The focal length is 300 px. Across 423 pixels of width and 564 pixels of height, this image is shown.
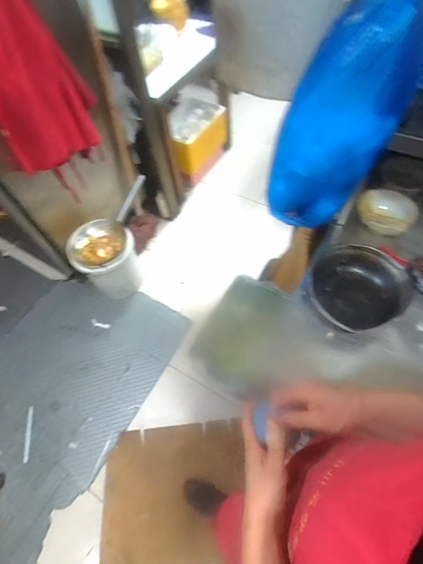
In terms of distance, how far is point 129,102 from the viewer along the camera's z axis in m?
1.325

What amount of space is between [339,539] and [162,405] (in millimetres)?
1228

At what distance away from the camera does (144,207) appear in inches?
72.38

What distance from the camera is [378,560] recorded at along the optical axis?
22.6 centimetres

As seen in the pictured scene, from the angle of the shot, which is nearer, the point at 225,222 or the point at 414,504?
the point at 414,504

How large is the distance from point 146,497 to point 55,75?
5.146 feet

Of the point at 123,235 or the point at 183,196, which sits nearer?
the point at 123,235

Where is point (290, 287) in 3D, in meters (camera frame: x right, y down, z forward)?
(0.383, 0.027, 1.472)

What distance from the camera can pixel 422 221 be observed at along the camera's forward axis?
0.843 metres

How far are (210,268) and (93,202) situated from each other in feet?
2.286

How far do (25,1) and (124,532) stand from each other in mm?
1773

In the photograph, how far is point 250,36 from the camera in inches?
33.76

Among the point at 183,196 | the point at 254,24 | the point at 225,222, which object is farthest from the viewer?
the point at 183,196

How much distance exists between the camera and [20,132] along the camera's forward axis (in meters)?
1.030

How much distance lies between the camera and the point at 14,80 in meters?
0.913

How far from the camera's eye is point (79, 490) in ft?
4.059

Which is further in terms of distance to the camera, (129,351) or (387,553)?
(129,351)

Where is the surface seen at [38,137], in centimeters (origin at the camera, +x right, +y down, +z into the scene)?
(-60.7, -50.7, 107.1)

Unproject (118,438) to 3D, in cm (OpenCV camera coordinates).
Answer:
(-40.1, 67.5, 131.6)

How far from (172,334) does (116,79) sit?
3.762 feet

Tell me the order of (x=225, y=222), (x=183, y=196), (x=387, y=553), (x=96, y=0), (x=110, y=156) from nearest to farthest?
(x=387, y=553) → (x=96, y=0) → (x=110, y=156) → (x=225, y=222) → (x=183, y=196)

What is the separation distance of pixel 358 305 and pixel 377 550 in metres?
0.603

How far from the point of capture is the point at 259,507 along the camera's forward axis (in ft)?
1.248
